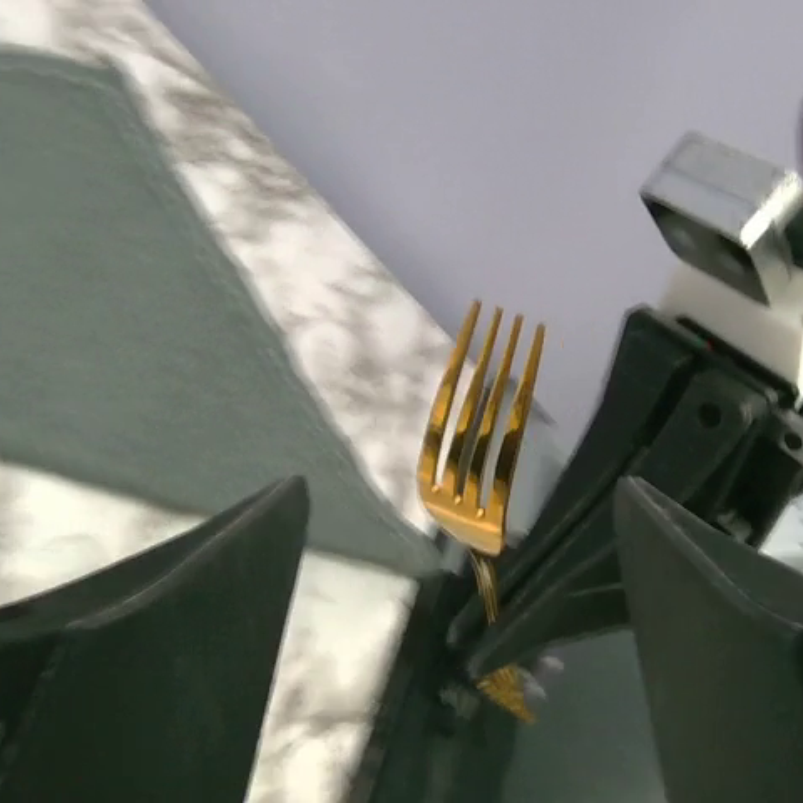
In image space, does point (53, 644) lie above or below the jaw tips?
Below.
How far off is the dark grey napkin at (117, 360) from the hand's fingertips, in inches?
About 14.3 in.
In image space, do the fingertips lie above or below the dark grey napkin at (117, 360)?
Below.
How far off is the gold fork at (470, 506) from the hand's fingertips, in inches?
About 0.9 in.
